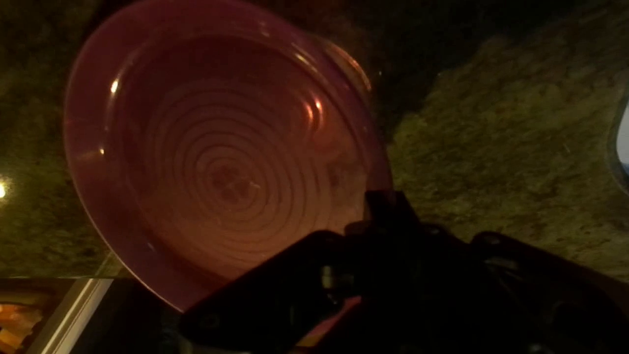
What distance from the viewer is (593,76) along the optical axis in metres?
0.177

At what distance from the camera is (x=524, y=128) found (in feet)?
0.650

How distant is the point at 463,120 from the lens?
19.9 centimetres

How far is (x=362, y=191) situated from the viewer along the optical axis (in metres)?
0.189

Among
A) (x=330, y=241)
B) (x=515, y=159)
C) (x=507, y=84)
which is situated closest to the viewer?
(x=330, y=241)

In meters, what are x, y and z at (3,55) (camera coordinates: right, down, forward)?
(-0.175, -0.069, 0.202)

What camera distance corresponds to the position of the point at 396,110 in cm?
19.9

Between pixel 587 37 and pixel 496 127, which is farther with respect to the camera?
pixel 496 127

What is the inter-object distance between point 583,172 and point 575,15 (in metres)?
0.094

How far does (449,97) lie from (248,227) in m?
0.145

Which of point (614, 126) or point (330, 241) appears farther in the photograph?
point (614, 126)

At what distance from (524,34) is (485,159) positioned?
0.071 meters

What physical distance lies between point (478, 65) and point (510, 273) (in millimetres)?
111

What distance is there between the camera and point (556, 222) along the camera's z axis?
0.779 ft

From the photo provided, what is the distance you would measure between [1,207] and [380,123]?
30.3cm

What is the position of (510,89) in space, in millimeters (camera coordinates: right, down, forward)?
(99, -45, 185)

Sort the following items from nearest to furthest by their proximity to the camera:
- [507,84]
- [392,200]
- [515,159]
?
1. [392,200]
2. [507,84]
3. [515,159]

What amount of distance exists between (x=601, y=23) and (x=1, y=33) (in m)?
0.299

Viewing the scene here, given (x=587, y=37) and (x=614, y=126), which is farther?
(x=614, y=126)

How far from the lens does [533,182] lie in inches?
8.63

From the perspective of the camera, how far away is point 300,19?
175 millimetres

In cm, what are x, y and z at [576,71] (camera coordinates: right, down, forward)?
(12.7, -5.2, 17.6)

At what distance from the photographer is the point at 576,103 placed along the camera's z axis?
18.6cm
